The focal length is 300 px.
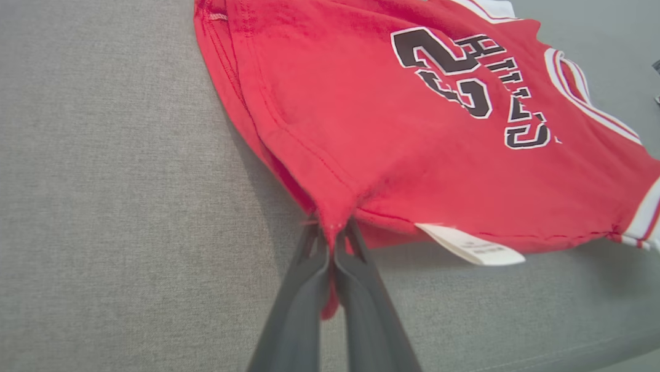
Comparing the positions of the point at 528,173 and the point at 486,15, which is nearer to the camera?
the point at 528,173

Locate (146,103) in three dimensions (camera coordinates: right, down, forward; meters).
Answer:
(-0.127, -0.057, 0.209)

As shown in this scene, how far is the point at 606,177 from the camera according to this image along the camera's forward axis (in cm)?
26.1

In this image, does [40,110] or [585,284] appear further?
[585,284]

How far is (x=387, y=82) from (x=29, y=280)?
0.27 m

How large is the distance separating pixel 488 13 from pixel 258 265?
38.8cm

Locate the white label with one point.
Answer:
[472,250]

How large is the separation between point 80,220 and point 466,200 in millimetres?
239

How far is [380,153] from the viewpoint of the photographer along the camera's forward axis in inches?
7.38

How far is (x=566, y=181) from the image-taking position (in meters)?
0.25

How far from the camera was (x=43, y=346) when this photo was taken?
0.14m

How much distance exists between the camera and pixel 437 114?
239 mm

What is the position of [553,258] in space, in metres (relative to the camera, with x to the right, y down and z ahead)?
(0.189, 0.062, 0.242)

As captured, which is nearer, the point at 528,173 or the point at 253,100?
the point at 253,100

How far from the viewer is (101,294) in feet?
0.51

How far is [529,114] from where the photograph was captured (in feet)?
0.93

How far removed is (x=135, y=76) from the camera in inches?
8.54

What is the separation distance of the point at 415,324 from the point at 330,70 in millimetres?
201
